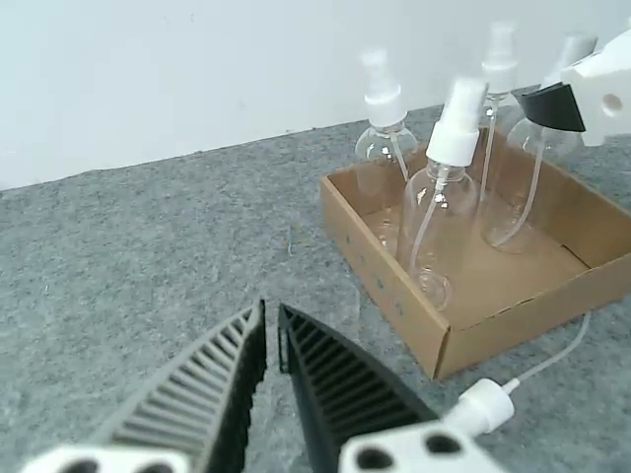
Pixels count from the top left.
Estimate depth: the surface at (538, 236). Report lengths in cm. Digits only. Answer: 33.6
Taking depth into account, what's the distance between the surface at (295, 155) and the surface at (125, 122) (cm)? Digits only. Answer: 16.6
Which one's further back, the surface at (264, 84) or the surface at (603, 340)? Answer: surface at (264, 84)
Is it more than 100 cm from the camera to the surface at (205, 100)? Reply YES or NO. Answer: NO
